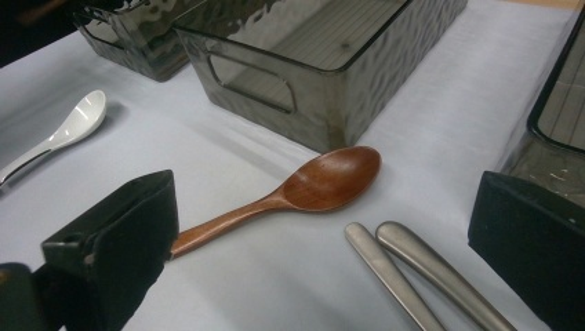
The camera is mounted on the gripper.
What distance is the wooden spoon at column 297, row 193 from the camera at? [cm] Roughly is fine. 19 centimeters
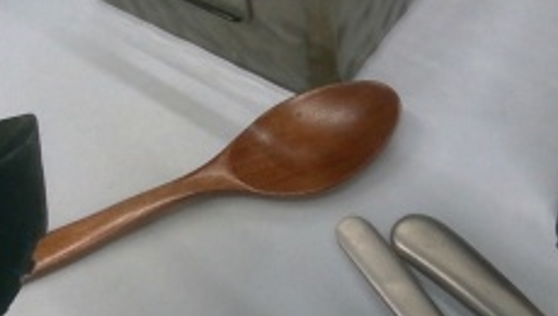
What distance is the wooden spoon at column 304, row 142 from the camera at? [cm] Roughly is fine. 19 centimeters
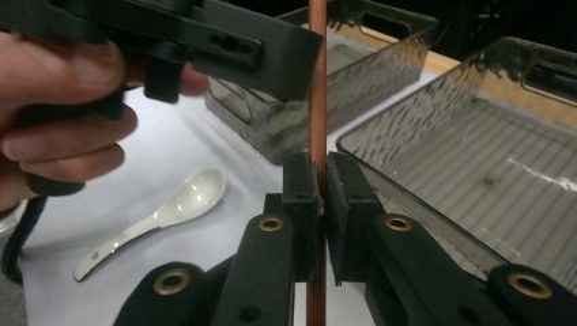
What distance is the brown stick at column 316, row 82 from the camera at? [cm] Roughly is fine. 10 centimeters
